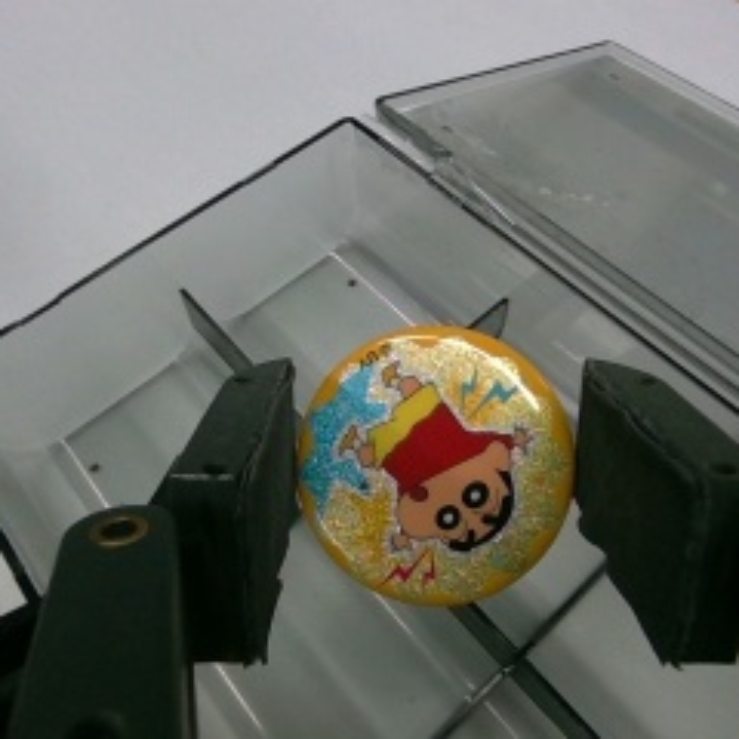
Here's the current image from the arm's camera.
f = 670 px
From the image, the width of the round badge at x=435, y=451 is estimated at 1.5 inches.
